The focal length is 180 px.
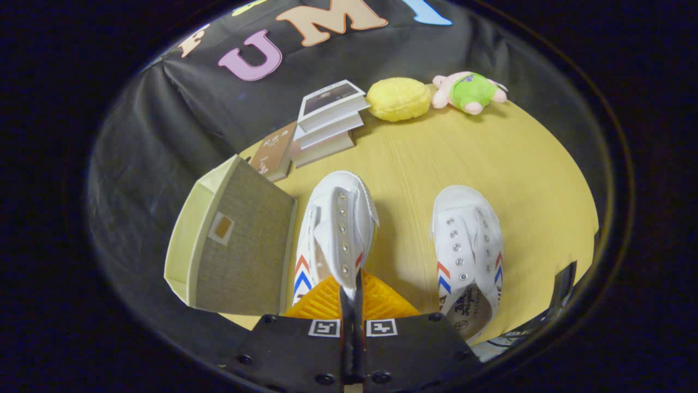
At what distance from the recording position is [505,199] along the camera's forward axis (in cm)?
20.2

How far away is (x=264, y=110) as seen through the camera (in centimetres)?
66.9

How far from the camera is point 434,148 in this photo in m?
0.305

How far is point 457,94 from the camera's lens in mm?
277

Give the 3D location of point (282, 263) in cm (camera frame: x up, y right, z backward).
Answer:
(-12.4, -12.8, -28.9)

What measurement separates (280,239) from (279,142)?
355 mm

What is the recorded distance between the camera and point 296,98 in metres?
0.638

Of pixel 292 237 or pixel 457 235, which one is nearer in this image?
pixel 457 235

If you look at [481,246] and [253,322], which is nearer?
[481,246]

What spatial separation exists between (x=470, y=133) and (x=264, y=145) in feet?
2.014

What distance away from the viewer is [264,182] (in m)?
0.291

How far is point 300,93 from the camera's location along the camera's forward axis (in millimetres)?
618

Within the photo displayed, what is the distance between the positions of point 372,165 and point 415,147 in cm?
9.7

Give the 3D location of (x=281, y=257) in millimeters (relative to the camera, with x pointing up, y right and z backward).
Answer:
(-112, -131, -293)

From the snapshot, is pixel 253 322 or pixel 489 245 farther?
pixel 253 322

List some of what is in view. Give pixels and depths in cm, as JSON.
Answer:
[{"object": "table", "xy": [414, 158], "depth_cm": 31.2}]

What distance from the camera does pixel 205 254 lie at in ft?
0.501

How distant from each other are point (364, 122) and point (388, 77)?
0.364 meters
